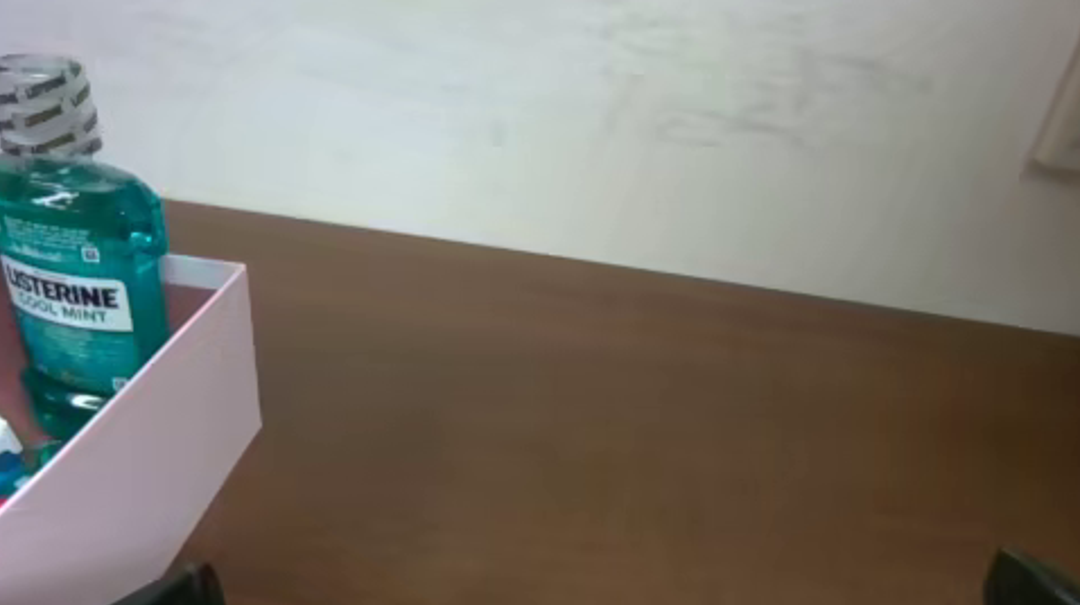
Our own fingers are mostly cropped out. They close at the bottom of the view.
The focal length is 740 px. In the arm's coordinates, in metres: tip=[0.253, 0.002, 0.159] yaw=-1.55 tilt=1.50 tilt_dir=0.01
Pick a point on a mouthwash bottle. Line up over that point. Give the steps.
Mouthwash bottle: at (66, 213)
Where the gripper would land: below the picture
Offset right in the picture ≈ -0.195 m
Offset up in the picture ≈ 0.202 m
Picture right, in the arm's axes = (cos(yaw), sin(yaw)) = (cos(-1.55), sin(-1.55)) = (0.021, -1.000)
Picture up, in the arm's axes = (-sin(yaw), cos(yaw)) = (1.000, 0.021)
Move = offset right × picture right + offset up × picture up = -0.195 × (0.021, -1.000) + 0.202 × (1.000, 0.021) = (0.198, 0.199) m
Target = tip + move = (0.253, 0.002) + (0.198, 0.199) = (0.451, 0.201) m
Length of the move = √(0.198² + 0.199²) = 0.281 m
Already lined up (within 0.02 m)? 0.281 ≥ 0.02, so no
